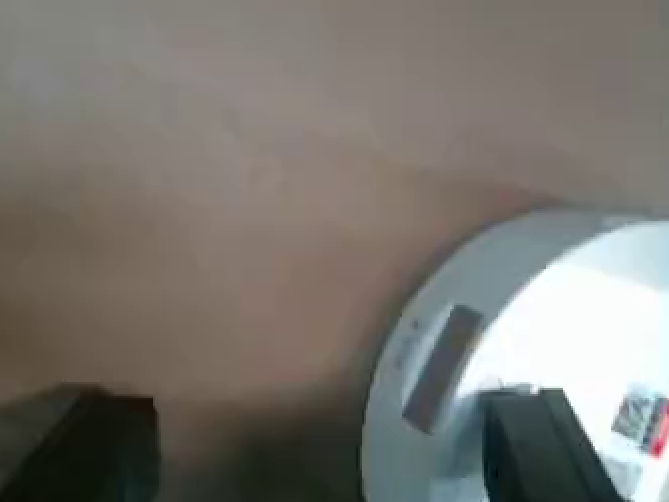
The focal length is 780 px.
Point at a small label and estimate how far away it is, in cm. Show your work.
Pixel: (645, 420)
Edge pixels: (633, 446), (657, 391)
Span in pixels = √((657 − 633)² + (446 − 391)²) = 60 px
Actual span ≈ 1.4 cm
Distance = focal length × actual span / span in pixels = 780 × 1.4 / 60 = 18.2 cm
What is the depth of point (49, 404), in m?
0.16
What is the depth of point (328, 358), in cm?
18.4
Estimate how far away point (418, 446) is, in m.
0.16
